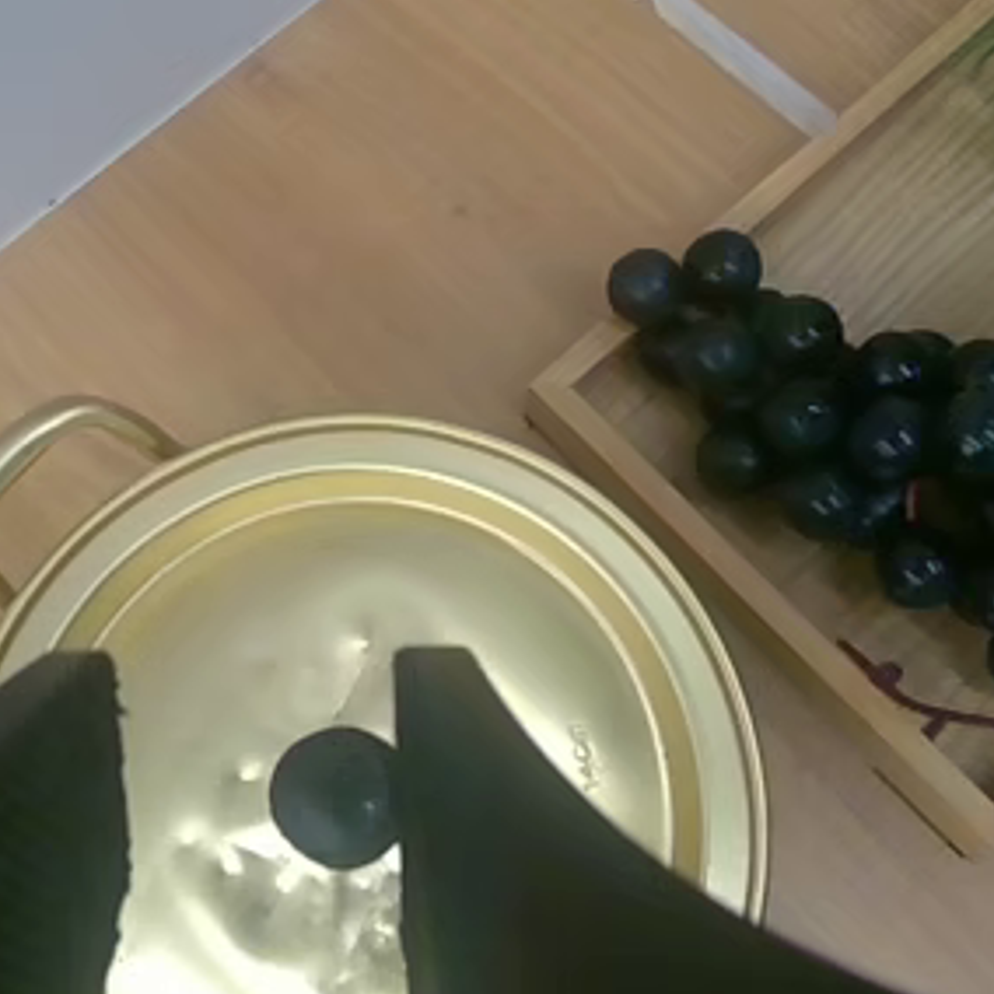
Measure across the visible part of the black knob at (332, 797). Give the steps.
Physical size ~ 2.5 cm
Edges: (332, 729), (332, 866)
Apparent size = 866 - 729 = 137 px
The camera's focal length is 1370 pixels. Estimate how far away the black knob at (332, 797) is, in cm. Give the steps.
Depth = focal length * physical size / apparent size = 1370 * 2.5 / 137 = 25.0 cm
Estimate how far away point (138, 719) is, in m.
0.295
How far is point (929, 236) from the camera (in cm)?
39.0
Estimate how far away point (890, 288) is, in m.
0.385
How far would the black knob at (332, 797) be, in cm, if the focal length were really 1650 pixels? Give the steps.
Depth = focal length * physical size / apparent size = 1650 * 2.5 / 137 = 30.1 cm
